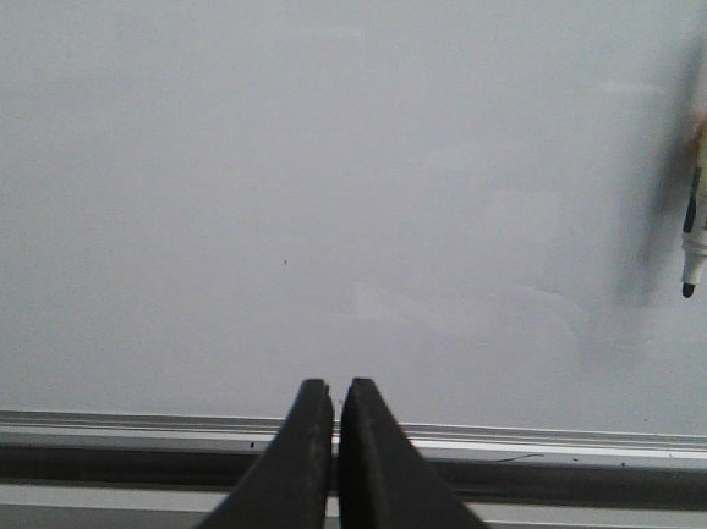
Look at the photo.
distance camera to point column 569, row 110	261mm
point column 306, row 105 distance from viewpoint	257mm
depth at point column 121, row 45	247mm
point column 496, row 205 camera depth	274mm
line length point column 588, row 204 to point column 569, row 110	44mm
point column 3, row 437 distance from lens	306mm
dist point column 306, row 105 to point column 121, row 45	79mm
